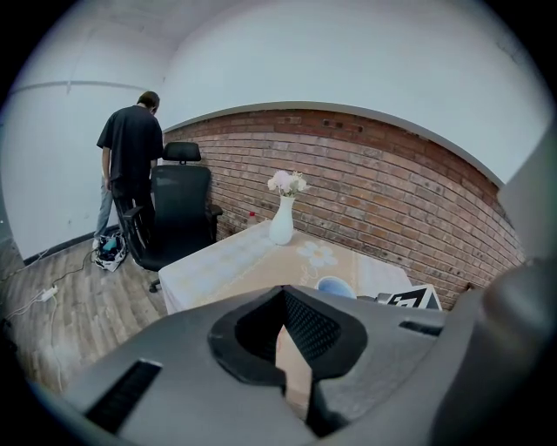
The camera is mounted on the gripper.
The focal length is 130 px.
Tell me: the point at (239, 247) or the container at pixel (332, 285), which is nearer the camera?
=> container at pixel (332, 285)
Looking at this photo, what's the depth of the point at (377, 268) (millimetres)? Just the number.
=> 490
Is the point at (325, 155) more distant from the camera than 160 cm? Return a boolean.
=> False
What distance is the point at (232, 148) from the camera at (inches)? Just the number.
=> 37.0
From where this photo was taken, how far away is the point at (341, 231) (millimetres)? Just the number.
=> 756
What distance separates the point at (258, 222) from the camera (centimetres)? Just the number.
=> 100.2
